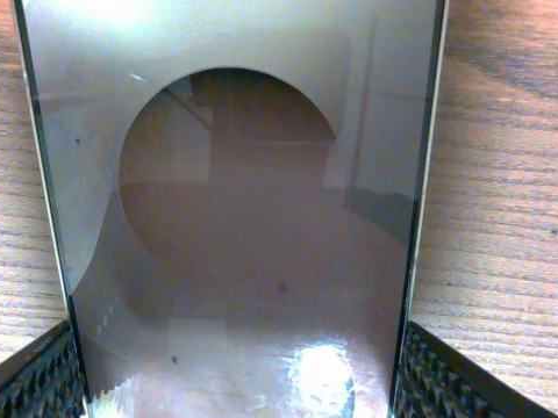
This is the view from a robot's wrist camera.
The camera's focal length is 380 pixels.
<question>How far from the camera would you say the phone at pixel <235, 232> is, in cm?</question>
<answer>7.8 centimeters.</answer>
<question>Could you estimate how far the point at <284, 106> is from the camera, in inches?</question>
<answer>2.8 inches.</answer>
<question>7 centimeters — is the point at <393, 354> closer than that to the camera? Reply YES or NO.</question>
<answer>NO.</answer>
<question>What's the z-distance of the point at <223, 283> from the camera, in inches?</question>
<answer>3.2 inches.</answer>
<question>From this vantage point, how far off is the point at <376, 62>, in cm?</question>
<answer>6.9 centimeters.</answer>
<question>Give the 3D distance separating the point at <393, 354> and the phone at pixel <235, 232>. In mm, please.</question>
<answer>47 millimeters.</answer>
